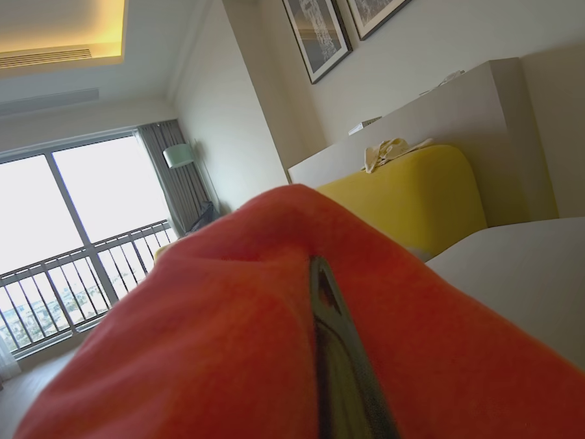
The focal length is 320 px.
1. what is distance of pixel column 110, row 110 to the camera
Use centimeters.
332 centimeters.
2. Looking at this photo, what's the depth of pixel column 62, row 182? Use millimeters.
3263 millimeters.
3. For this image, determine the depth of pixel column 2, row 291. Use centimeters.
297 centimeters.
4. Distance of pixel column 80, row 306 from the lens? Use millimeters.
3249 millimeters.
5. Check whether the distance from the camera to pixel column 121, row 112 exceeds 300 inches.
Nope.
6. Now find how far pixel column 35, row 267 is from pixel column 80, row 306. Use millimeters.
559 millimeters.
